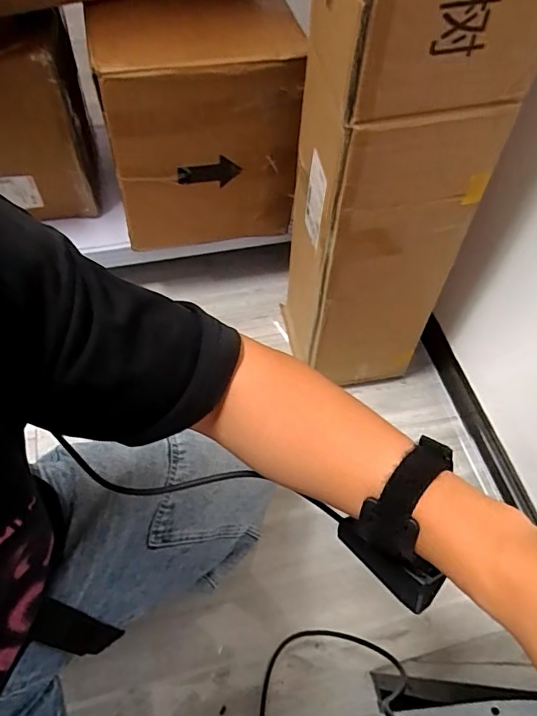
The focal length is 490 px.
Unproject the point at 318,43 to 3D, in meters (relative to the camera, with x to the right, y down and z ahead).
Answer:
(0.059, -0.371, 0.584)

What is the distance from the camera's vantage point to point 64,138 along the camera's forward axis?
2.639 ft

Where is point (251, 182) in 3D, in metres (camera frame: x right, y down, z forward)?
(-0.030, -0.297, 0.836)

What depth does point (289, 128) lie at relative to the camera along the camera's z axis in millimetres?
769

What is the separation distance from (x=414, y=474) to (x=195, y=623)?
1.978 feet

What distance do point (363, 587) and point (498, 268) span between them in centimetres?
57.7

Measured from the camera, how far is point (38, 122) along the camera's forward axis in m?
0.780

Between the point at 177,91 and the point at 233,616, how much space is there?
0.771 m

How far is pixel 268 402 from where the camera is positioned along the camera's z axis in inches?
12.49

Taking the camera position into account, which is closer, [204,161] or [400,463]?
[400,463]

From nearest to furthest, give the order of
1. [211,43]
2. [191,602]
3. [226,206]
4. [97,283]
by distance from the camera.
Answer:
[97,283] < [211,43] < [191,602] < [226,206]

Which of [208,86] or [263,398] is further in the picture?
[208,86]

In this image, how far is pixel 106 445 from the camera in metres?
0.550

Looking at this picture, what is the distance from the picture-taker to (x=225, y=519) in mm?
594

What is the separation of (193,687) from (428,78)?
81.0 centimetres

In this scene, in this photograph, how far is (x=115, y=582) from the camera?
483mm

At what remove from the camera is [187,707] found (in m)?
0.683

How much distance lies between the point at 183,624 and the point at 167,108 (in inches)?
29.88

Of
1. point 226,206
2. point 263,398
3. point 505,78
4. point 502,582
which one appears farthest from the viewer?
point 226,206

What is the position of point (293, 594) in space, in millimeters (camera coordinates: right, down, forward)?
(39, 374, 781)

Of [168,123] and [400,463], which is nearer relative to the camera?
[400,463]

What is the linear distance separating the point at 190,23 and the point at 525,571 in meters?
0.764

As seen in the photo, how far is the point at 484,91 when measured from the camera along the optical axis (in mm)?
507
